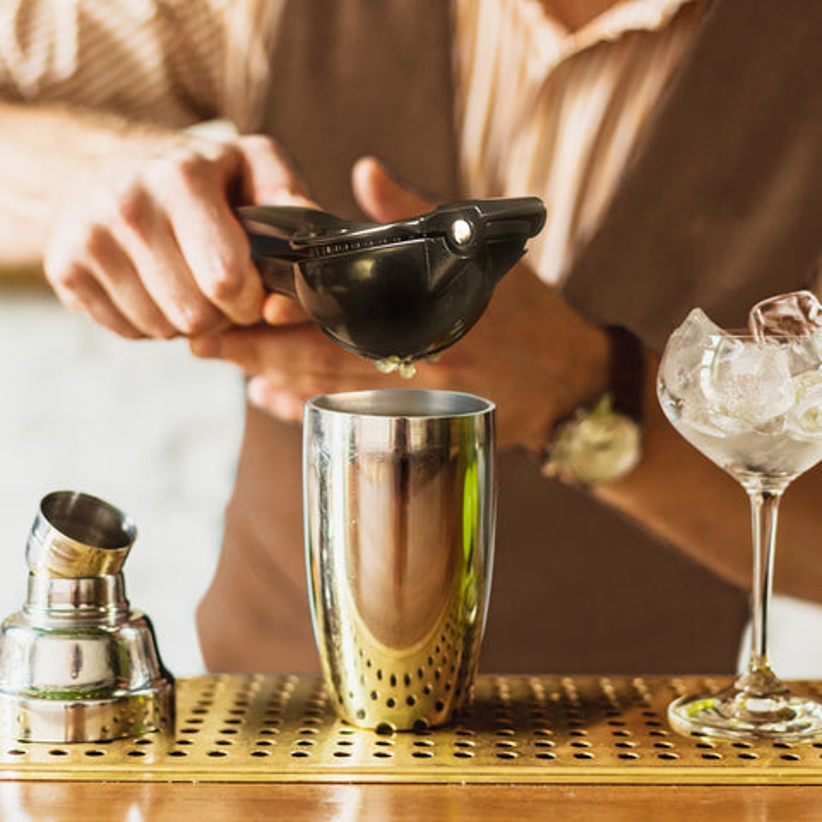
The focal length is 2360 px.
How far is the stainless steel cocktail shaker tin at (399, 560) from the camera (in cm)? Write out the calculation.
Endpoints: (399, 390), (399, 731)
True size ≈ 15.7 cm
Size in the image = 731 - 390 = 341 px
Distance from the camera = focal length * true size / size in the image = 2360 * 15.7 / 341 = 108.7 cm
